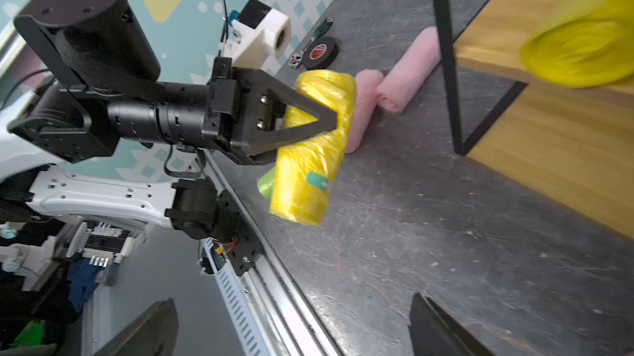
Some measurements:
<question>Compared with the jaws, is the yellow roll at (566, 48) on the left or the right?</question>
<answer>Confirmed: right.</answer>
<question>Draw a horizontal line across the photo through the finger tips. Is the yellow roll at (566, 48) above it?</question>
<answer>Yes.</answer>
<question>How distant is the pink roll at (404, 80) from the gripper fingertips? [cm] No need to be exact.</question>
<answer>I'd put it at 40 centimetres.</answer>
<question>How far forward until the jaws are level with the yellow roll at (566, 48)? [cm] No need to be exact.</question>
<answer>10 centimetres in the pointing direction.</answer>
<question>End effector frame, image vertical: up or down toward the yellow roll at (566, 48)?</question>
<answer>That's a move up.</answer>
